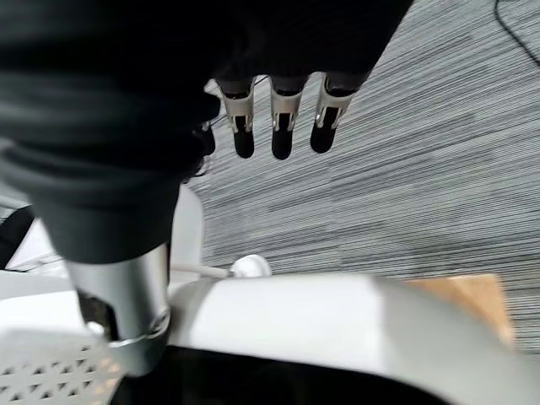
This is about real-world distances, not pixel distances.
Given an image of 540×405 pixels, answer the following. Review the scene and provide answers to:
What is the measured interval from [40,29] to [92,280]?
0.05 m

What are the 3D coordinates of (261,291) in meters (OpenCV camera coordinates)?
(0.002, 0.026, 0.090)

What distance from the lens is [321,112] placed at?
0.16 meters

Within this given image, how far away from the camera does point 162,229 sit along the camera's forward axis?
6.8 cm

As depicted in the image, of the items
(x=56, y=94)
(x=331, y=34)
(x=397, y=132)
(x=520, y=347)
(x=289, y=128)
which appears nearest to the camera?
(x=56, y=94)

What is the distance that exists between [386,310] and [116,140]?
0.08 meters

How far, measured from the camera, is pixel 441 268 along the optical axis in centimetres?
49.2

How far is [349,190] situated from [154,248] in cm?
62.1

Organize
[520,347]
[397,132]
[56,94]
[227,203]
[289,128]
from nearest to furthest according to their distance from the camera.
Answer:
[56,94]
[289,128]
[520,347]
[397,132]
[227,203]

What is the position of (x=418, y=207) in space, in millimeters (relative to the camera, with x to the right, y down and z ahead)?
(327, -15, 541)

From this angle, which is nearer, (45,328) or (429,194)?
(45,328)

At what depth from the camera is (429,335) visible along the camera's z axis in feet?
0.24

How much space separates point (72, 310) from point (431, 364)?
133 millimetres

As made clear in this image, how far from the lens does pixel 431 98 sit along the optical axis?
59.4cm

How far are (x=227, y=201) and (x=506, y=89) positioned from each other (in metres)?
0.70

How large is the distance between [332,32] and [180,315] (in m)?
0.10

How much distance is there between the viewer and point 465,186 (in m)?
0.51

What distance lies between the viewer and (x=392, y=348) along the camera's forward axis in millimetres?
74

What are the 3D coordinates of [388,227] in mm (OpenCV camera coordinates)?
(276, 25, 561)

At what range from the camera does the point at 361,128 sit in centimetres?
66.7

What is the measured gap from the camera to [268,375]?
0.329ft

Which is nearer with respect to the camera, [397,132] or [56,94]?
[56,94]

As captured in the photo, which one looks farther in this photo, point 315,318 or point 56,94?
point 315,318
